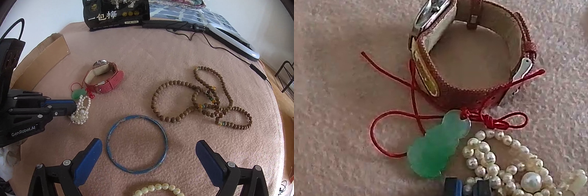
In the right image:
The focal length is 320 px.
Query: What would you say the width of the green jade pendant at (435, 152) is?
Result: 0.014 m
Query: The green jade pendant at (435, 152), length end to end?
Result: 0.031 m
Query: camera to the red-strap watch at (468, 45) distance pls
Result: 0.159 m
